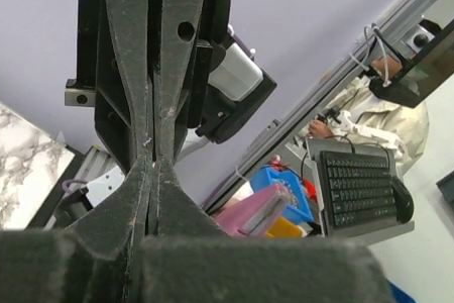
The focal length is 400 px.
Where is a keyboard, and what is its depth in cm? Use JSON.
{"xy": [354, 180], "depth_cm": 71.5}
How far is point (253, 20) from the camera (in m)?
0.734
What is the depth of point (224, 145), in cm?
86.3
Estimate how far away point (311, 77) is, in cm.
76.8
